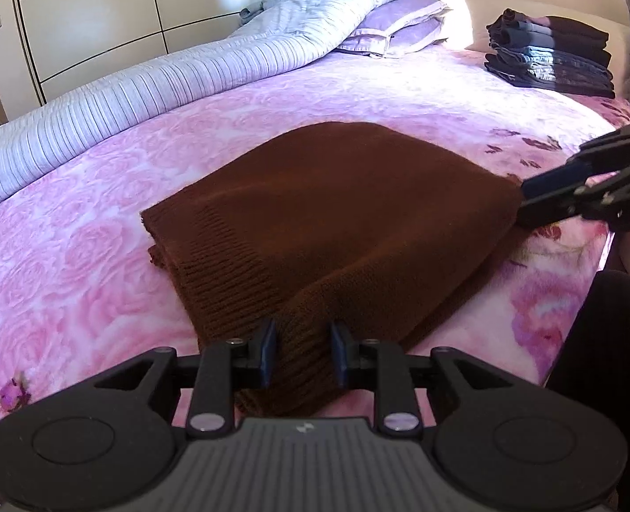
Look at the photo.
[request] Determine whether the spot at pixel [124, 219] or the spot at pixel [160, 340] is closer to the camera. Format: JSON
[reply] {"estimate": "spot at pixel [160, 340]"}
[request] Could you estimate how far the spot at pixel [442, 128] is from the camera (centimeters)? Format: JSON
[reply] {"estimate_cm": 39.1}
[request] Where in the image can you see a folded brown knit sweater? Format: JSON
[reply] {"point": [329, 213]}
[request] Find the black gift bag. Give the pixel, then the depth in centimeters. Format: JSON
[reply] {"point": null, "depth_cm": null}
[request] Pick the farther one: the rolled striped white duvet at [134, 98] or the spot at pixel [436, 338]. Format: JSON
[reply] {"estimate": "rolled striped white duvet at [134, 98]"}
[request] Point to the pink floral bedspread, then give the depth in centimeters. Format: JSON
[reply] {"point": [68, 266], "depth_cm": 26.7}
